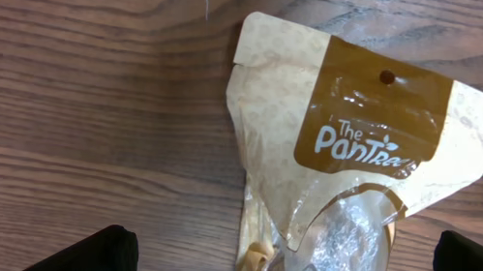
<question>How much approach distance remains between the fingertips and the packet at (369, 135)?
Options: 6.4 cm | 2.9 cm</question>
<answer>6.4 cm</answer>
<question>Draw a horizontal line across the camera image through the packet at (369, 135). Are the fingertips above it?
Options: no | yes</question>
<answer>no</answer>
